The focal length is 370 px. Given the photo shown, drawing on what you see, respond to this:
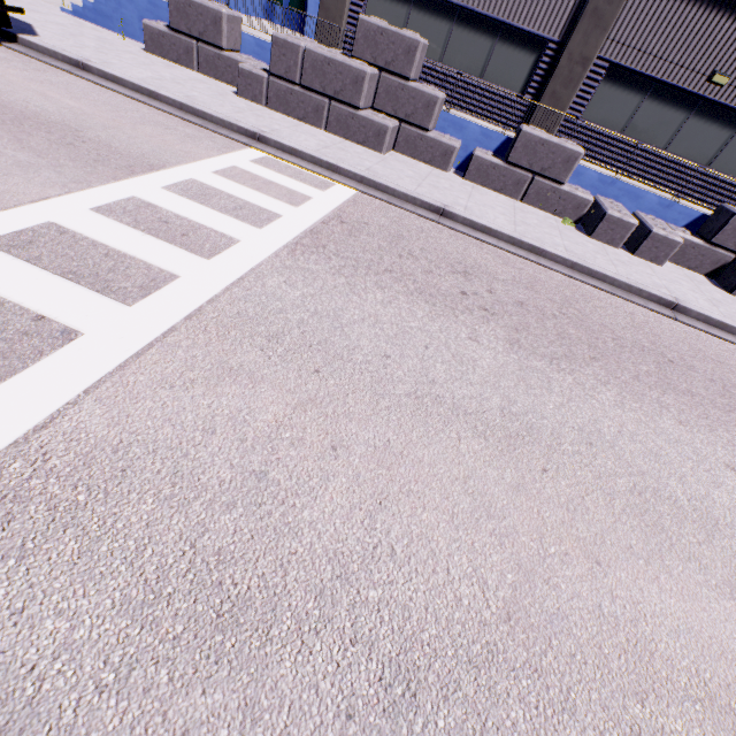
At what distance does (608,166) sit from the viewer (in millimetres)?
11555

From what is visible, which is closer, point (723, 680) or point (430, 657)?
point (430, 657)

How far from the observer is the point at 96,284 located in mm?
4125

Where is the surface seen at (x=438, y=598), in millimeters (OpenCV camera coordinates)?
(528, 1722, 2748)

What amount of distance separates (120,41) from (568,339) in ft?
55.5

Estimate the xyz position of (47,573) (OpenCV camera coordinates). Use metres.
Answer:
(-1.94, 1.24, 2.23)

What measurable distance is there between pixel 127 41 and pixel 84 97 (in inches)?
274

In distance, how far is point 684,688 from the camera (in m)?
2.78

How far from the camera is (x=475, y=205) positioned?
32.9 ft

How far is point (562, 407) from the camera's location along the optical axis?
4.91 m

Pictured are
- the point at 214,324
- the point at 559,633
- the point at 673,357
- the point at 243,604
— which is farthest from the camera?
the point at 673,357

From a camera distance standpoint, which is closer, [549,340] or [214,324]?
[214,324]

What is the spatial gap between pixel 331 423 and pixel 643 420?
15.0 ft

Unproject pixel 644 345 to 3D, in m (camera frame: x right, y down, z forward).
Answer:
(5.35, -0.43, 7.11)

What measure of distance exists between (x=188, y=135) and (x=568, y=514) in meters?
10.4

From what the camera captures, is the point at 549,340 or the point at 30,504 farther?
the point at 549,340

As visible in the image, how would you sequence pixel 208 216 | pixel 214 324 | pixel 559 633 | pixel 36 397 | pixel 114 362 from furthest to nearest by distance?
pixel 208 216, pixel 214 324, pixel 114 362, pixel 36 397, pixel 559 633

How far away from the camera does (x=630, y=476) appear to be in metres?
4.31

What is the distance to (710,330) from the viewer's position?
28.2ft

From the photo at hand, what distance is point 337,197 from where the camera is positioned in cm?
827

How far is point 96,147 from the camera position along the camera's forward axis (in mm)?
6645

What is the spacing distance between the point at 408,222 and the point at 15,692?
8.63 m

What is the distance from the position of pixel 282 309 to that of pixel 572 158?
1076 centimetres
